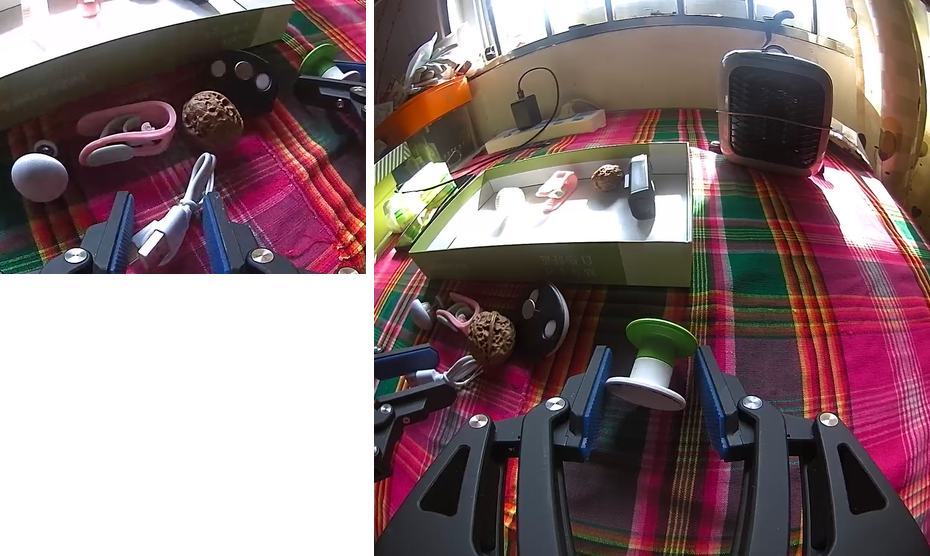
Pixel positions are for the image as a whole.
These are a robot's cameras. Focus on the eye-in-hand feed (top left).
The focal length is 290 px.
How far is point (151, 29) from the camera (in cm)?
14.6
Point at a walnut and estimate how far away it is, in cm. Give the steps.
Location: (211, 120)
Edge pixels: (189, 99), (234, 144)
Apparent span = sqrt((234 - 189)^2 + (144 - 99)^2) = 64 px
True span ≈ 3.0 cm
Depth = focal length * true span / apparent span = 290 * 3.0 / 64 = 13.6 cm
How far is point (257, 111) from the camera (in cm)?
15.4
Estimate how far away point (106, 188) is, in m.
0.133
